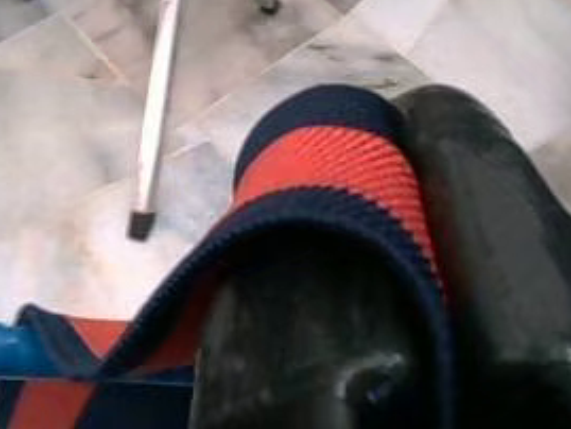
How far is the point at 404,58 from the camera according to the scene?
1227mm

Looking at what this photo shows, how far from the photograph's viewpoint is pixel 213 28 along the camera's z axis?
1.257 meters

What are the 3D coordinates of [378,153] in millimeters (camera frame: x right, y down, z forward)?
(8, -5, 76)

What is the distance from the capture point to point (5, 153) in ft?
3.552

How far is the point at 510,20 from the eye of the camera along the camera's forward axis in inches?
50.77

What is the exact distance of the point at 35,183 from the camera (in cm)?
105.1

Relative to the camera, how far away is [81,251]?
98.9 cm

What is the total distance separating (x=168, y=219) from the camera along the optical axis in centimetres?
102.1

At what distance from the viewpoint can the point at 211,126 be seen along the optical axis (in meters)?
1.125

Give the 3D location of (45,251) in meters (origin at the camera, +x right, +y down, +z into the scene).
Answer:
(-0.278, 0.042, 0.988)

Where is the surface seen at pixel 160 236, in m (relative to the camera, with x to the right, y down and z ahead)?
(-0.148, 0.025, 1.005)

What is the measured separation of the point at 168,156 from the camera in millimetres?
1089
